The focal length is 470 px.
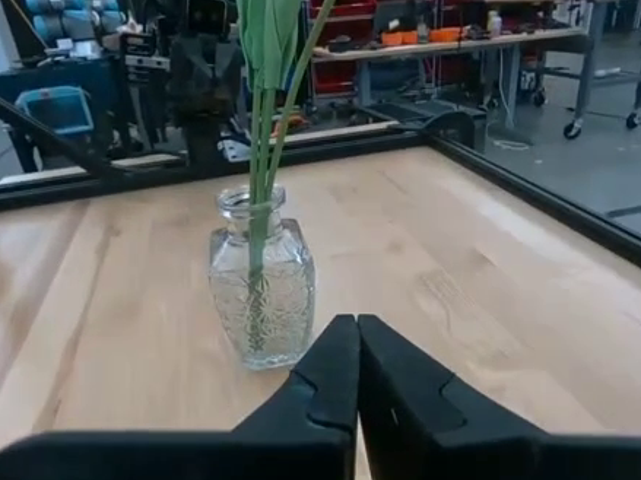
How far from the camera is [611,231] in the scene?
45.2cm

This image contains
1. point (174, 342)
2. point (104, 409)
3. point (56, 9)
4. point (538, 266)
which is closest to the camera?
point (104, 409)

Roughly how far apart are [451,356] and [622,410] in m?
0.106

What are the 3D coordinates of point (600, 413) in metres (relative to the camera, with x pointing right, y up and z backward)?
(0.168, -0.104, -0.281)

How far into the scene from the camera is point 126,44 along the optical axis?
0.514m

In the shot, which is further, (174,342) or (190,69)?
(190,69)

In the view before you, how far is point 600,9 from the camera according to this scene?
319.2cm

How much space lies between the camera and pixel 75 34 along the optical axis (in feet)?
7.870

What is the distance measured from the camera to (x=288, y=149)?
0.782 meters

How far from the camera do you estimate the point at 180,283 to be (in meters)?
0.456

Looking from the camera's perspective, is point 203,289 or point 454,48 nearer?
point 203,289

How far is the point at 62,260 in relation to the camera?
20.47 inches

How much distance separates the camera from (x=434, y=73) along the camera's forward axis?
14.426ft

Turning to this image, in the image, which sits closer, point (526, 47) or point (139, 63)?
point (139, 63)

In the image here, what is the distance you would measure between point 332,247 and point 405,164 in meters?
0.275

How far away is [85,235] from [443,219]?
42.9 cm

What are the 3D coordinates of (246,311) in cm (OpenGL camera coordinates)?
(-4.8, -4.6, -30.4)

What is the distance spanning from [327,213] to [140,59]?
273 millimetres

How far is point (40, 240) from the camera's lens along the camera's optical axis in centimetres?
57.2

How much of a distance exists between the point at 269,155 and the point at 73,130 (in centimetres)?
251.9

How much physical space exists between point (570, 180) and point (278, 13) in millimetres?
2973

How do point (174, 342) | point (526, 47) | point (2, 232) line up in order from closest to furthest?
point (174, 342)
point (2, 232)
point (526, 47)

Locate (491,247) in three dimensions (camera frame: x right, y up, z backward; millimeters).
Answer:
(170, -8, -474)
